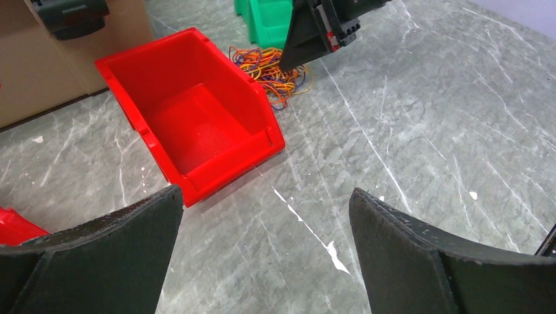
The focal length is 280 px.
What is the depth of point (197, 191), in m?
0.263
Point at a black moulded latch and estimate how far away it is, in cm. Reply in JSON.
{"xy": [72, 17], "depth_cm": 23.3}
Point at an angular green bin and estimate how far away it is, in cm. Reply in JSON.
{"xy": [265, 14], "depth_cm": 41.8}
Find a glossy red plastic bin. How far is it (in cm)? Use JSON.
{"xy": [195, 106], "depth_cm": 36.8}
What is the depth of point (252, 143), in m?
0.287
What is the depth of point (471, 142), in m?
0.356
